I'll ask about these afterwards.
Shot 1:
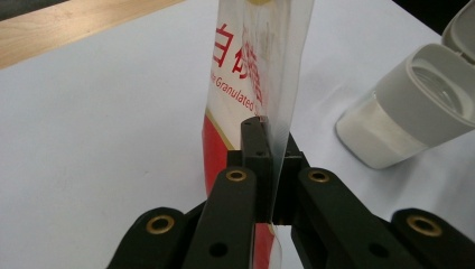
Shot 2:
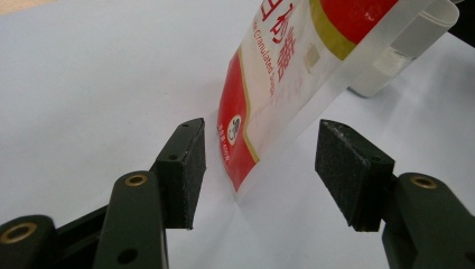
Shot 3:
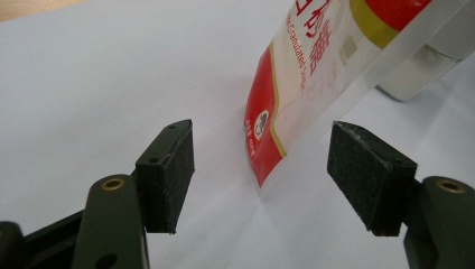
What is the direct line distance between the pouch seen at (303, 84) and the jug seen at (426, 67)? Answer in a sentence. The actual distance between the pouch seen at (303, 84) and the jug seen at (426, 67) is close to 18.7cm.
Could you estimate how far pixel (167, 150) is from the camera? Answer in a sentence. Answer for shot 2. The camera is separated from pixel (167, 150) by 8.1cm.
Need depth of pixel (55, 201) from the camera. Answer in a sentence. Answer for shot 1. The camera sees pixel (55, 201) at a depth of 18.3cm.
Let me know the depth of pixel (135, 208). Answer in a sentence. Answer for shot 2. From where the picture was taken, pixel (135, 208) is about 6.1cm away.
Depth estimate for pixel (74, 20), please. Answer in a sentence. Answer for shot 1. The distance between the lens and pixel (74, 20) is 28.7cm.
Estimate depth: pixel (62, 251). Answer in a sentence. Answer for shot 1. The distance from the camera to pixel (62, 251) comes out to 17.0cm.
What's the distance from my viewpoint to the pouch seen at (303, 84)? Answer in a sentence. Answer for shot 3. The distance from the camera to the pouch seen at (303, 84) comes out to 13.0cm.
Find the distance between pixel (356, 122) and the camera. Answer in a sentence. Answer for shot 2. The camera is separated from pixel (356, 122) by 27.0cm.
